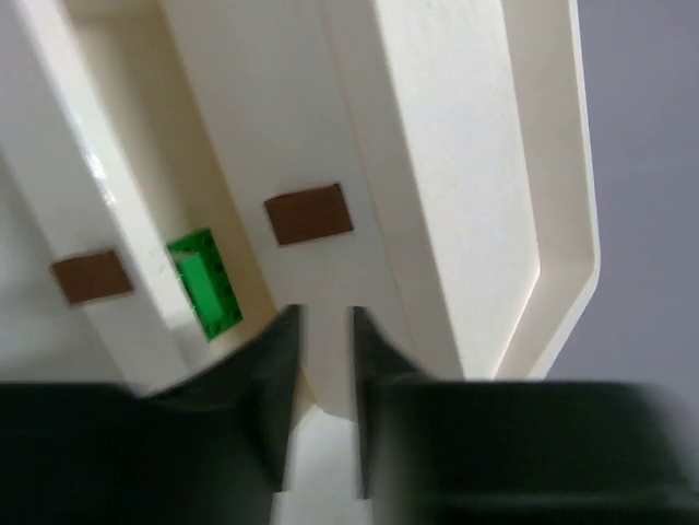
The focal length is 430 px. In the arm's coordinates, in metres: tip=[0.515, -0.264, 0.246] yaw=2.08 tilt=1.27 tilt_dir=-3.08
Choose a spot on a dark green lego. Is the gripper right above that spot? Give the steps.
Dark green lego: pixel (194, 252)
Where the gripper would land: (200, 318)
Error right in the image ≈ 0.029 m
Error up in the image ≈ 0.040 m
Image right, in the arm's axes = (cos(yaw), sin(yaw)) = (cos(2.08), sin(2.08)) = (-0.487, 0.873)
Image up, in the arm's axes = (-sin(yaw), cos(yaw)) = (-0.873, -0.487)
Move = error right × image right + error up × image up = 0.029 × (-0.487, 0.873) + 0.040 × (-0.873, -0.487) = (-0.049, 0.006) m
New position = tip + move = (0.515, -0.264) + (-0.049, 0.006) = (0.466, -0.258) m
Length of the move = √((-0.049)² + 0.006²) = 0.049 m
Lined up (within 0.02 m)? 0.049 ≥ 0.02, so no
